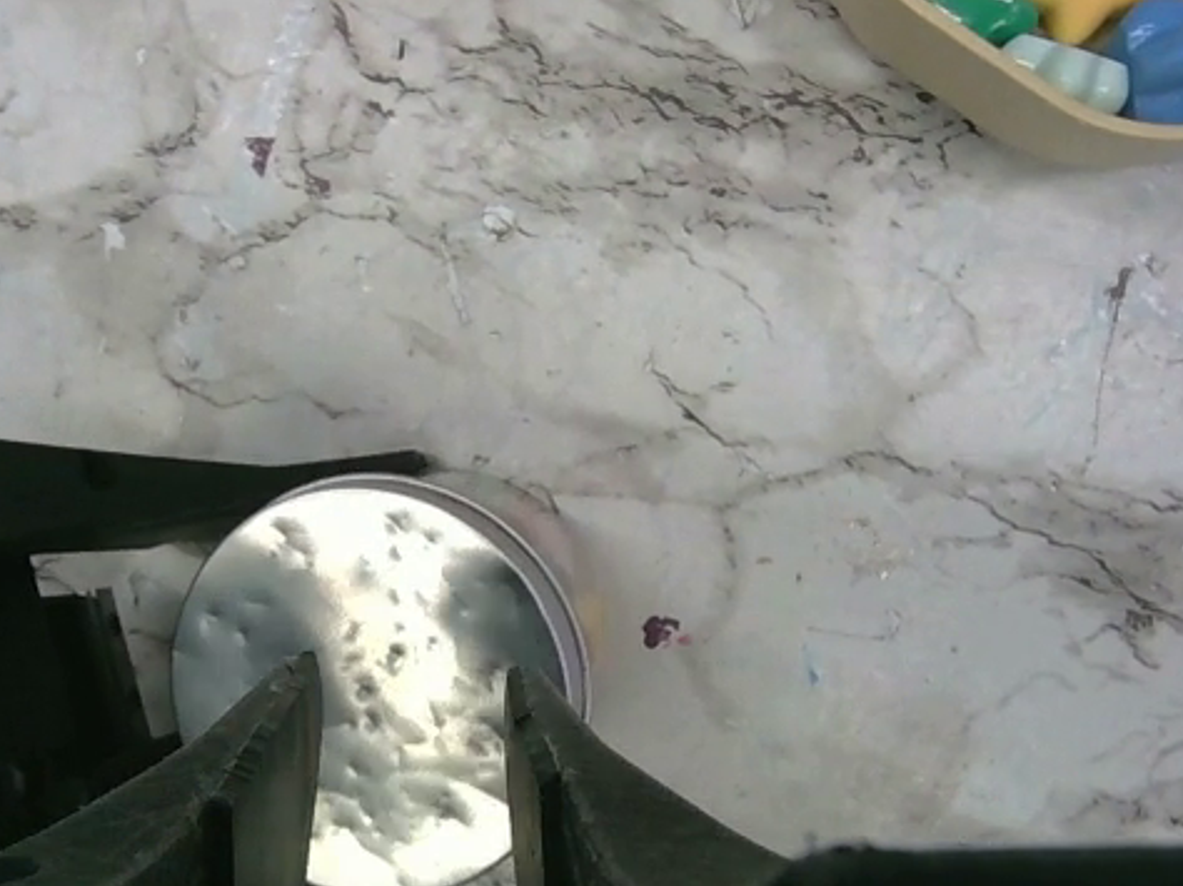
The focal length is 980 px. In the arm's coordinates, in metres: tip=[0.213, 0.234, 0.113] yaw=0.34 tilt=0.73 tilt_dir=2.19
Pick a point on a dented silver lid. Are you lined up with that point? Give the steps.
Dented silver lid: at (415, 595)
Going straight down, the gripper lands at: (458, 638)
Offset right in the picture ~ -0.009 m
Offset up in the picture ~ 0.007 m
Picture right, in the arm's axes = (cos(yaw), sin(yaw)) = (cos(0.34), sin(0.34)) = (0.943, 0.333)
Picture up, in the arm's axes = (-sin(yaw), cos(yaw)) = (-0.333, 0.943)
Move = offset right * picture right + offset up * picture up = -0.009 * (0.943, 0.333) + 0.007 * (-0.333, 0.943) = (-0.011, 0.004) m
New position = tip + move = (0.213, 0.234) + (-0.011, 0.004) = (0.202, 0.238) m
Length of the move = sqrt((-0.011)**2 + 0.004**2) = 0.012 m
Lined up (within 0.02 m)? 0.012 < 0.02, so yes
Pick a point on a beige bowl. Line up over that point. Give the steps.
Beige bowl: at (907, 33)
Going straight down, the gripper lands at: (458, 638)
Offset right in the picture ~ 0.077 m
Offset up in the picture ~ 0.107 m
Picture right, in the arm's axes = (cos(yaw), sin(yaw)) = (cos(0.34), sin(0.34)) = (0.943, 0.333)
Picture up, in the arm's axes = (-sin(yaw), cos(yaw)) = (-0.333, 0.943)
Move = offset right * picture right + offset up * picture up = 0.077 * (0.943, 0.333) + 0.107 * (-0.333, 0.943) = (0.037, 0.127) m
New position = tip + move = (0.213, 0.234) + (0.037, 0.127) = (0.250, 0.361) m
Length of the move = sqrt(0.037**2 + 0.127**2) = 0.132 m
Lined up before the move (within 0.02 m)? 0.132 >= 0.02, so no
